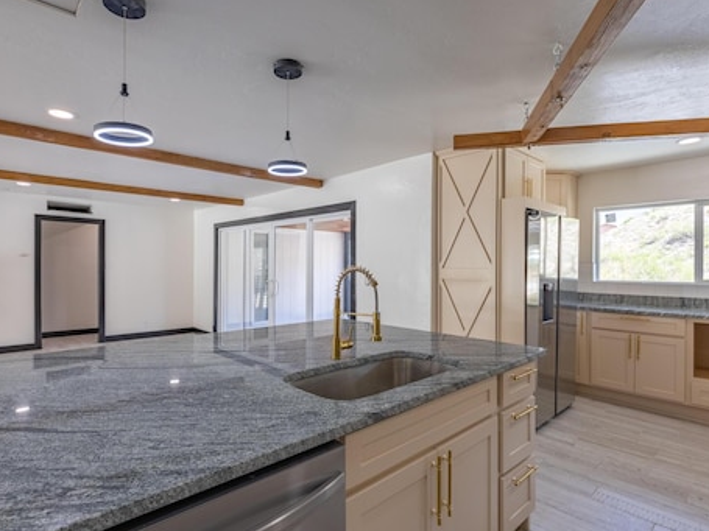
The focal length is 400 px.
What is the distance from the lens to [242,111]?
285cm

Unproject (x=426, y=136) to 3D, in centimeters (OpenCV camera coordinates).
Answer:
(61, -109, 339)

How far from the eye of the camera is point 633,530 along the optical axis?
213 centimetres

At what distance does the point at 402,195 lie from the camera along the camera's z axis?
166 inches

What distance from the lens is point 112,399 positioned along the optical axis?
4.29 feet

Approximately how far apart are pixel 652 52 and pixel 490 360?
1.75 meters

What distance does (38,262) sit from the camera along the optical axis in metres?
6.08

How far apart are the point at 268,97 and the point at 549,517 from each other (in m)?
3.01

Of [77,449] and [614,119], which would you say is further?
[614,119]

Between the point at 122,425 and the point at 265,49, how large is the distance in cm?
180

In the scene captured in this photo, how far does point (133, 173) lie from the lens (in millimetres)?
4705

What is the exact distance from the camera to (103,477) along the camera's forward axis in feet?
2.78

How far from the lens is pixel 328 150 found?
381 cm

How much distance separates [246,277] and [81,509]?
6363 millimetres

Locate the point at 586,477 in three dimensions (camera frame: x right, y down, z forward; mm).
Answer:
(1527, 1392, 2639)

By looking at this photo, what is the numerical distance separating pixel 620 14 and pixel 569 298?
111 inches

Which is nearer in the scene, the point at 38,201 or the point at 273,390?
the point at 273,390

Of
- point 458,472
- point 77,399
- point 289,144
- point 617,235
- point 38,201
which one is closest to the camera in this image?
point 77,399

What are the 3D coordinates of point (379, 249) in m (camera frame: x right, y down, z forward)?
(0.28, -0.17, 4.45)

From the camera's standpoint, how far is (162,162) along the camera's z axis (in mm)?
3848

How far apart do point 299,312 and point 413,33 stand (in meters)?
4.67

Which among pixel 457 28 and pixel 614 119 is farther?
pixel 614 119

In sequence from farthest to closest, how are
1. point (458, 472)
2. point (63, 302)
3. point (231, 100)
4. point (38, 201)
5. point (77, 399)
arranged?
point (63, 302), point (38, 201), point (231, 100), point (458, 472), point (77, 399)
